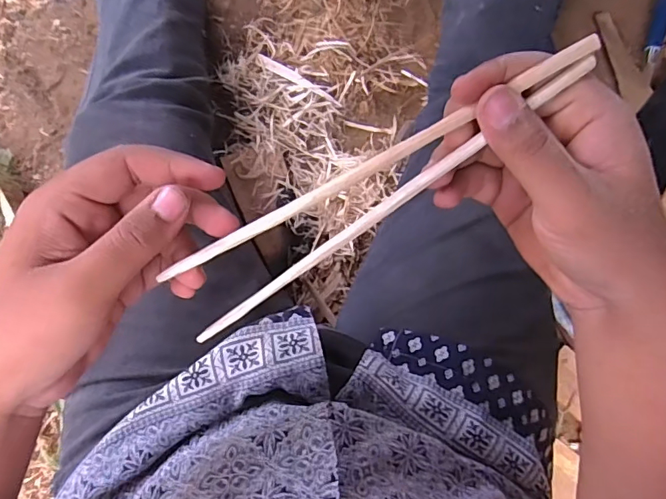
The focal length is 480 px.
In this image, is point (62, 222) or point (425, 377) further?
point (425, 377)

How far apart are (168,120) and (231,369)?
12.36 inches

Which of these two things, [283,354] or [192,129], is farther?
[192,129]

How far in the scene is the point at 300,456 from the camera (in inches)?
10.86

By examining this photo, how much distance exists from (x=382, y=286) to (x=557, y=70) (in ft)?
0.918

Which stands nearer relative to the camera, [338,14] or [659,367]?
[659,367]

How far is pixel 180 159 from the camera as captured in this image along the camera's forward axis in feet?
0.763

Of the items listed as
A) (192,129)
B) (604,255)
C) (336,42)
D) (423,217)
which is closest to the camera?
(604,255)

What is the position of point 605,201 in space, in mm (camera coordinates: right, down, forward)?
(115, -20, 202)

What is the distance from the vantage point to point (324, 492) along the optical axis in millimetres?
251

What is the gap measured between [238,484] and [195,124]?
1.346 feet

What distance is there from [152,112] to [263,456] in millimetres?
402

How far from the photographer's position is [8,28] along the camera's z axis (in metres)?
0.914

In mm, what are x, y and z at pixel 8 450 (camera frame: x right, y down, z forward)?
(-154, 95, 228)

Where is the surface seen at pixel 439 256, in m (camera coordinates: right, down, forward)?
(0.100, 0.007, 0.453)

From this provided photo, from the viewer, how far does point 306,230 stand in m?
0.627

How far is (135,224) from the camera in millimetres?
210

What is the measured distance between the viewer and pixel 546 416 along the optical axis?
1.337ft

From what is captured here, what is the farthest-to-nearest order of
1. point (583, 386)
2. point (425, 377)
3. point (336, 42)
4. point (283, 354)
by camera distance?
point (336, 42) > point (425, 377) > point (283, 354) > point (583, 386)

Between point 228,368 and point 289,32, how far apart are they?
0.557m

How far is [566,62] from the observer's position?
0.217 m

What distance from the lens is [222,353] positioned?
1.153ft

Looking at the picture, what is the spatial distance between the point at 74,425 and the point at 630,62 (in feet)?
2.732
